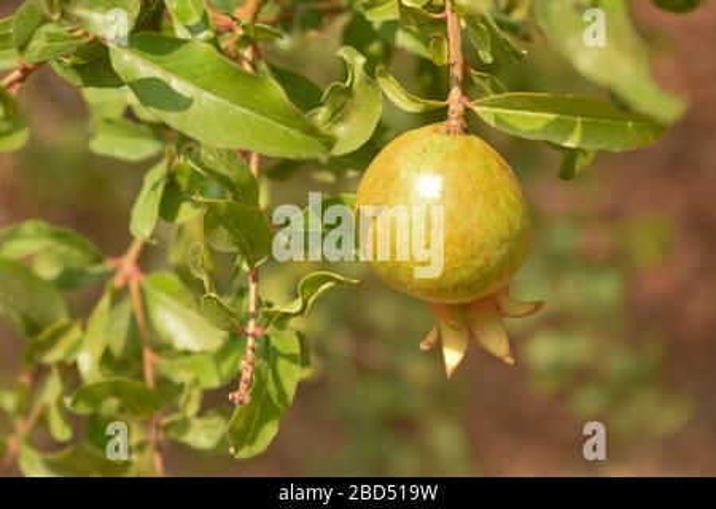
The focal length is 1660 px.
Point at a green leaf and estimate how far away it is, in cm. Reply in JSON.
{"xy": [214, 97], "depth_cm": 47.7}
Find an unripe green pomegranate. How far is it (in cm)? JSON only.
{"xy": [462, 236], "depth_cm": 47.2}
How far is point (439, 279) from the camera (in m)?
0.478
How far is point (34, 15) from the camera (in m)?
0.472
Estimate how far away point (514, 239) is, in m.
0.481
